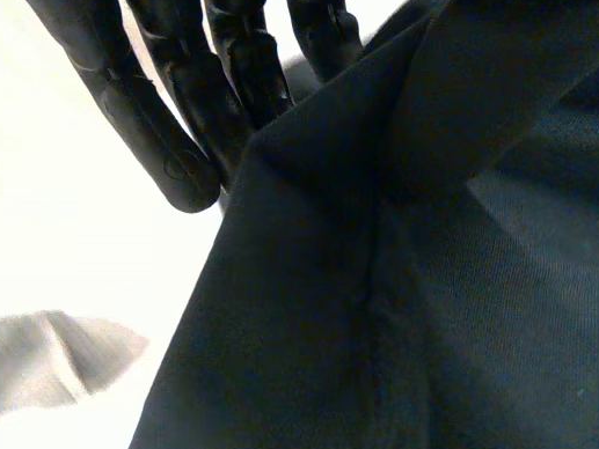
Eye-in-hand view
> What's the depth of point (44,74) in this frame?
56.0 centimeters
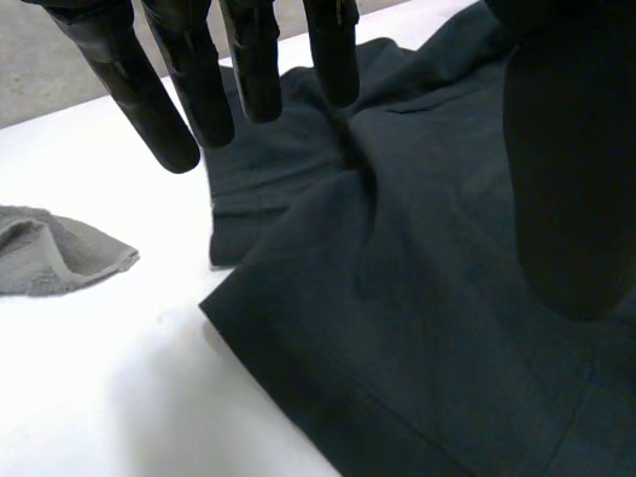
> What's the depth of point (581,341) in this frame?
19.9 centimeters
